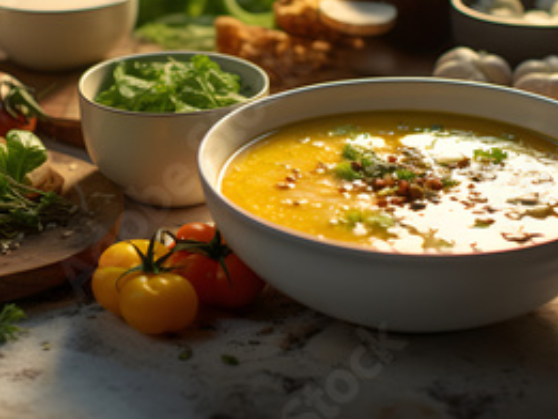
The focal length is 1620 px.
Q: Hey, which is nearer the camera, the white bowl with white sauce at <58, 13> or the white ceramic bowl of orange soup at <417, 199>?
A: white ceramic bowl of orange soup
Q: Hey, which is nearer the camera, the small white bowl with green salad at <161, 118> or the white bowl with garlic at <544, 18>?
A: small white bowl with green salad
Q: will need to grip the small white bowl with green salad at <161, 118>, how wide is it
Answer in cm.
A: 10.4
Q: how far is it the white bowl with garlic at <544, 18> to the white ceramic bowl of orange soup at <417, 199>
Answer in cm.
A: 28.5
